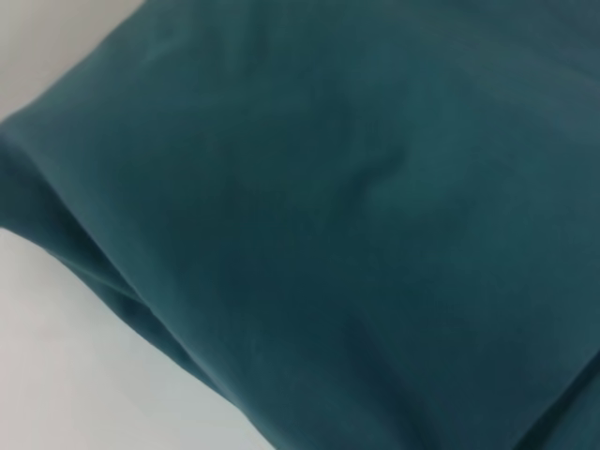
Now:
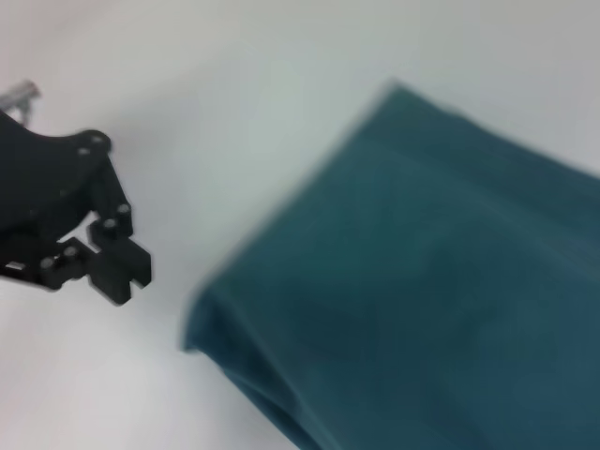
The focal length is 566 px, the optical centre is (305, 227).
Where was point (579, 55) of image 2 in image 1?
out of view
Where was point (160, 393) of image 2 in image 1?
[55, 405]
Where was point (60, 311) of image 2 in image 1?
out of view
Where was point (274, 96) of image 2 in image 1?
out of view
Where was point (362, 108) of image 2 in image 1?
out of view
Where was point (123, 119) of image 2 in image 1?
out of view
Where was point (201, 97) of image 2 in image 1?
out of view
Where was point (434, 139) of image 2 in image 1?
out of view
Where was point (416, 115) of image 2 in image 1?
out of view
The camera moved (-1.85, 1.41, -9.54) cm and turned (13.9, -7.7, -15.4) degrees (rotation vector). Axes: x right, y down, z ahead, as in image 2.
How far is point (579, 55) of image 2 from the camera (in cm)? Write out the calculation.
Same point in image 1: out of view, so can't triangulate
Estimated depth ≈ 41.3 cm
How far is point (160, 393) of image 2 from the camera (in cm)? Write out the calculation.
Same point in image 1: (55, 405)
Lens distortion: small
Without the rotation = (55, 405) rotated by (-13.9, 7.7, 15.4) degrees = (64, 485)
Shift in x = 64 - 160 = -96 px
Pixels from centre = 64 - 305 = -241 px
Depth = (focal length · move right - pixels from centre · move ahead) / shift = (566 · (-1.85) - (-241) · (-9.54)) / (-96) = (-1047.1 - 2299.14) / (-96) = -3346.24 / (-96) = 34.9 cm
